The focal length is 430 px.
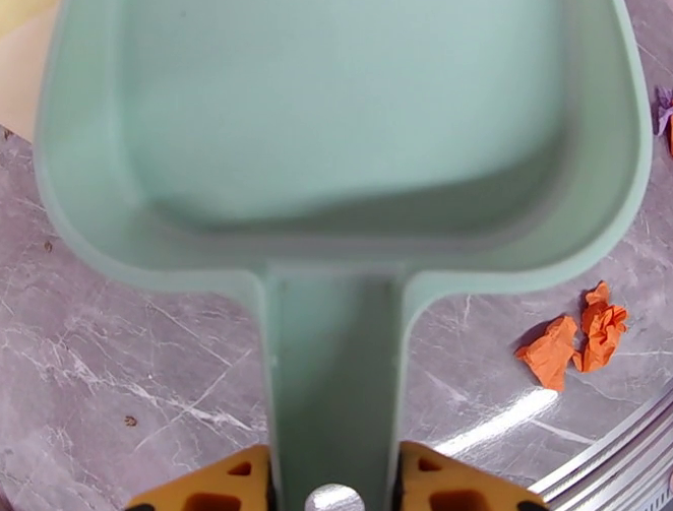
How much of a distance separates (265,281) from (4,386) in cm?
39.2

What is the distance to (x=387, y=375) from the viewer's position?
68 millimetres

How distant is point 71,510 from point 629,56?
47.0 centimetres

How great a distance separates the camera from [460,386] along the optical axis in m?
0.327

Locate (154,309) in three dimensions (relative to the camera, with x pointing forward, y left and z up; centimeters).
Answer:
(31.4, 14.4, -4.3)

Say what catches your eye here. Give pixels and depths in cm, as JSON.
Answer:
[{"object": "mint dustpan", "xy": [349, 85], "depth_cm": 9.7}]

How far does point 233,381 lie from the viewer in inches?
12.30

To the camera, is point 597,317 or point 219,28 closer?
point 219,28

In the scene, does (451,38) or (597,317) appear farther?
(597,317)

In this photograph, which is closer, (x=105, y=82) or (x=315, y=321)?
(x=315, y=321)

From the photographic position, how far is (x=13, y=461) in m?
0.277

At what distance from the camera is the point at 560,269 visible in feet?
0.221

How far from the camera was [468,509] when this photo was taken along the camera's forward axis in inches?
2.79

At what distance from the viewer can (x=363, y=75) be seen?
97 millimetres

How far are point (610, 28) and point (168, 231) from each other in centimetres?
11.9

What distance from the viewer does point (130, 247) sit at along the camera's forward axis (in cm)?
8.1

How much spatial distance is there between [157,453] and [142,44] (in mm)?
312

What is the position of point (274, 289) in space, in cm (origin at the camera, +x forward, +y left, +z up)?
(6.7, 1.0, -0.5)
